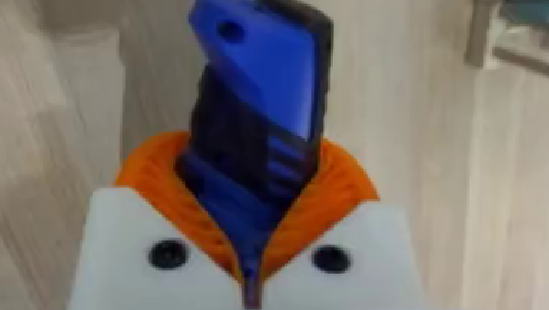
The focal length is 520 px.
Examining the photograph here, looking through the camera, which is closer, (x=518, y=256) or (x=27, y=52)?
(x=27, y=52)

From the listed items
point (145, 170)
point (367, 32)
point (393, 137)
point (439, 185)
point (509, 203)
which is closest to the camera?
point (145, 170)

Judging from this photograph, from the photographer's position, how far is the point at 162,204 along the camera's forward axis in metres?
0.158

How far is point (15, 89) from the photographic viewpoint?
0.250 m

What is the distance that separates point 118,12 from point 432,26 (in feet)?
0.663

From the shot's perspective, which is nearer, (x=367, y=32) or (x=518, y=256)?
(x=367, y=32)

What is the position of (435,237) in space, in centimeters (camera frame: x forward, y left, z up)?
(44.7, -13.1, -6.7)

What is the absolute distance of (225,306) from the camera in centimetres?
12.5

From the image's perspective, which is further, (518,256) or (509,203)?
(518,256)

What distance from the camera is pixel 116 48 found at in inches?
10.33

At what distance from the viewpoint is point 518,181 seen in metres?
0.461

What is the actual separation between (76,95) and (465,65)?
261 mm

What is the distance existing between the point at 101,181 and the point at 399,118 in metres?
0.204

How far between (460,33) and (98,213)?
11.46 inches

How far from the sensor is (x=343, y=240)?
0.146m

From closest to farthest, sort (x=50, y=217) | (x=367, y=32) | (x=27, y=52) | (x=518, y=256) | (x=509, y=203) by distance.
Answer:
(x=27, y=52) < (x=50, y=217) < (x=367, y=32) < (x=509, y=203) < (x=518, y=256)

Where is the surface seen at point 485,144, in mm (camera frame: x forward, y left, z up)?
(420, -163, 9)

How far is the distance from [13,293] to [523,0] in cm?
34.5

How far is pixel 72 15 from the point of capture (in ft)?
0.807

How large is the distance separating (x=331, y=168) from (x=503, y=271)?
1.340ft

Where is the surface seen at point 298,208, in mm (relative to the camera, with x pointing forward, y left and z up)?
(163, -7, -16)

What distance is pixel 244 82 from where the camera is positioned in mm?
163

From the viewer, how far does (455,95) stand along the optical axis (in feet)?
1.254
